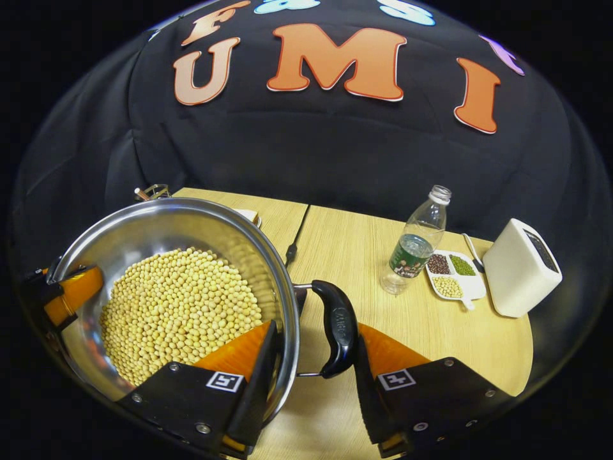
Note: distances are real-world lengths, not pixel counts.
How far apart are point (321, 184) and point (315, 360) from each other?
52.7 cm

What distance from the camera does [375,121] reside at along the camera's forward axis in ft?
1.47

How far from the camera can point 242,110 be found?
1.580 feet

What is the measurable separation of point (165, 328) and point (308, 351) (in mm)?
190

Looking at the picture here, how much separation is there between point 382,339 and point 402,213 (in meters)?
0.60

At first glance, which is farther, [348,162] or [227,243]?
[348,162]

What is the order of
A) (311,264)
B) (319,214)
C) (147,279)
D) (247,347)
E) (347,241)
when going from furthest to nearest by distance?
(319,214), (347,241), (311,264), (147,279), (247,347)

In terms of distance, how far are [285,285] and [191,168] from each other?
0.72 meters

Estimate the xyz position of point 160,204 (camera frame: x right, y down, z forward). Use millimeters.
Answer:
(-165, -34, 188)

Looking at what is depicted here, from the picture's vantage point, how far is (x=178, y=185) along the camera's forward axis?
0.71 meters

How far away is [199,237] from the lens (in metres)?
0.21

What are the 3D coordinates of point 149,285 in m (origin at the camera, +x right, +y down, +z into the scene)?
(-0.178, 0.069, 0.173)

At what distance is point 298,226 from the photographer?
47.7cm

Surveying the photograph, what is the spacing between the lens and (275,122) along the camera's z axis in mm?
499

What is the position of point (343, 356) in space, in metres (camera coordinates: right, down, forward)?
(0.022, 0.086, 0.100)

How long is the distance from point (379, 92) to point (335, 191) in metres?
0.36

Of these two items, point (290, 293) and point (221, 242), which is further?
point (221, 242)

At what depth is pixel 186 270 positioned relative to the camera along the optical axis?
0.20 meters

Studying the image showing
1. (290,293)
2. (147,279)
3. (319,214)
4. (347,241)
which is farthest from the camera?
(319,214)

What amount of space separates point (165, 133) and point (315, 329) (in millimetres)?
840

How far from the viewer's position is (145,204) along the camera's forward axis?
0.602 ft

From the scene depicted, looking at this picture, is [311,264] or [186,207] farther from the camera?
[311,264]

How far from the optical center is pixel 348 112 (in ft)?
1.47
